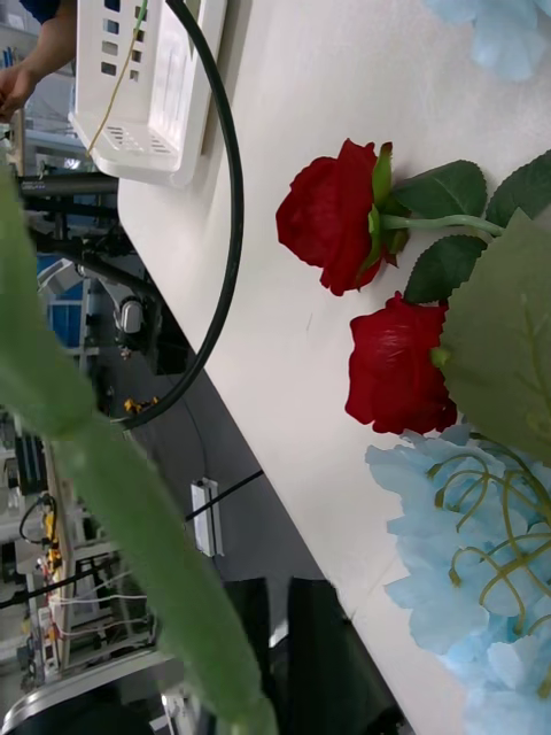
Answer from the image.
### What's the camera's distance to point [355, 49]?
That's 32.2 cm.

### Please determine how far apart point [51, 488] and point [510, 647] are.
Around 311.0 cm.

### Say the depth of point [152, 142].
Its depth is about 61.0 cm.

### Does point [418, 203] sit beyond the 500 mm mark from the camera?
No.

